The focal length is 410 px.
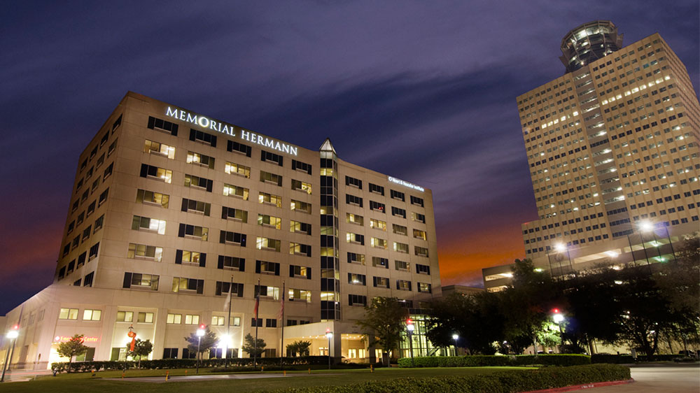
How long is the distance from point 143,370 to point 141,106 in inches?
1633

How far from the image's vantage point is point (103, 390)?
866 inches

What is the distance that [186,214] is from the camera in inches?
2689

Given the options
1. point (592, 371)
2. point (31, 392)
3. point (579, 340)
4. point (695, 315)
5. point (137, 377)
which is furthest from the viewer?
point (579, 340)

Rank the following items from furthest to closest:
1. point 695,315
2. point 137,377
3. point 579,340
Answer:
point 579,340 > point 695,315 > point 137,377

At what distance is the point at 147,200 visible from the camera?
65.2 m

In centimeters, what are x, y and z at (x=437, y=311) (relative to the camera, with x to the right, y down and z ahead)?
(1576, 2082, 7488)

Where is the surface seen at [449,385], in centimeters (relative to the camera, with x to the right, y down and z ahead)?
(487, 925, 2023)

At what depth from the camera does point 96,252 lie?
201 ft

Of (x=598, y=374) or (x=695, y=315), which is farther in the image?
(x=695, y=315)

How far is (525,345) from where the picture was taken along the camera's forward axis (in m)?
67.5

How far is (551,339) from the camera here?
208 feet

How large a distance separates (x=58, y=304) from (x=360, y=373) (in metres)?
42.3

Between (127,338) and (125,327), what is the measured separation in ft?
5.23

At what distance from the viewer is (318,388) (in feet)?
54.1

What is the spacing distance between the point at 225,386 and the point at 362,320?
55.7 metres

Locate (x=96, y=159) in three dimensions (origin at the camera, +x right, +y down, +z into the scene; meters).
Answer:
(-46.17, -6.70, 75.56)

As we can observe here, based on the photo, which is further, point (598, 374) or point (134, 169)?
point (134, 169)

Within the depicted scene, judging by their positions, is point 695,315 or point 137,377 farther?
point 695,315

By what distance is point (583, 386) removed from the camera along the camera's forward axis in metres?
26.2

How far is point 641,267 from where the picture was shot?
70.2 m

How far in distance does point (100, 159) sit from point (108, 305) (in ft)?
95.8

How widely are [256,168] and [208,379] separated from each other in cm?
5167
